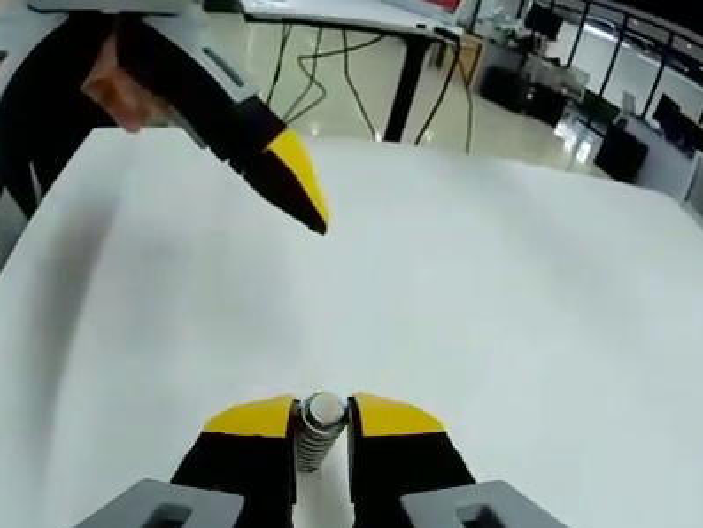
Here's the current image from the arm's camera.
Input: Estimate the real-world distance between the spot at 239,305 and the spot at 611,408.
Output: Estimated: 0.260 metres.
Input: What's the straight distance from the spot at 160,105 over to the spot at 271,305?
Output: approx 0.126 metres
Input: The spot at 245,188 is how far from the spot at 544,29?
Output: Approximately 4.798 metres.
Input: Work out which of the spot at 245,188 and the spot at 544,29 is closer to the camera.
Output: That's the spot at 245,188.
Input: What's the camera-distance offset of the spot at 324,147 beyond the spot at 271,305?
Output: Looks like 0.176 metres.
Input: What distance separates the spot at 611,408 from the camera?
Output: Maybe 0.203 metres.
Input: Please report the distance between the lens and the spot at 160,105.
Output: I'd say 0.155 metres.
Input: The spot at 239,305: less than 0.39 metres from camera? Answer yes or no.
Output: yes
